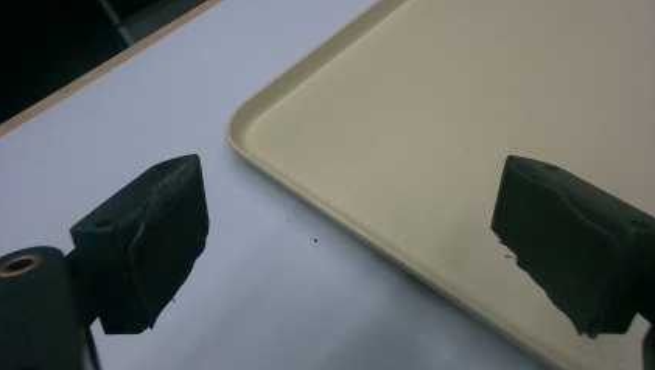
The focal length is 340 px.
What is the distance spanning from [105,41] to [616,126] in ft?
5.77

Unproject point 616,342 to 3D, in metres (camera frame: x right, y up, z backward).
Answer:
(0.091, -0.050, -0.106)

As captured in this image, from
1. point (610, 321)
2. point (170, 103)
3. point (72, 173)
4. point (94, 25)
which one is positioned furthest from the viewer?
point (94, 25)

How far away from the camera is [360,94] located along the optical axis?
0.723 ft

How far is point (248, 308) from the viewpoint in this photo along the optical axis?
5.70 inches

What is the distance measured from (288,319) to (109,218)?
0.09 m

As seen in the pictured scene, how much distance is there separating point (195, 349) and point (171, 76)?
0.26 metres

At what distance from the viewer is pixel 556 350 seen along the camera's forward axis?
108 millimetres

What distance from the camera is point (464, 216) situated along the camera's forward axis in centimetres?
14.7

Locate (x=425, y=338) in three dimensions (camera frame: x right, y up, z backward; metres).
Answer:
(0.035, -0.055, -0.121)

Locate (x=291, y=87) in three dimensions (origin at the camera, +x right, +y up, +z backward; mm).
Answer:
(-25, 69, -239)

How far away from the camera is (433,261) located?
0.449 feet

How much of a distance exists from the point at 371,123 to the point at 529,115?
3.28 inches

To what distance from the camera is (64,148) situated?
27.6cm

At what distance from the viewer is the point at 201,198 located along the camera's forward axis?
0.09 meters

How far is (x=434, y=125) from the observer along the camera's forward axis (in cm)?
18.6

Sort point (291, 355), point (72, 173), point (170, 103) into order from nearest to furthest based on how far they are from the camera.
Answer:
point (291, 355), point (72, 173), point (170, 103)

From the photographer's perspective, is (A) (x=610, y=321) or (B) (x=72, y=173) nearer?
(A) (x=610, y=321)

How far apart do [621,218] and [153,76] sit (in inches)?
14.26

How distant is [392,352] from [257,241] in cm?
8.1

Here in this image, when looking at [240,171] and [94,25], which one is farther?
[94,25]

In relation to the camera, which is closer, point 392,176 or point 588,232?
point 588,232

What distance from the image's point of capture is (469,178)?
0.522 feet
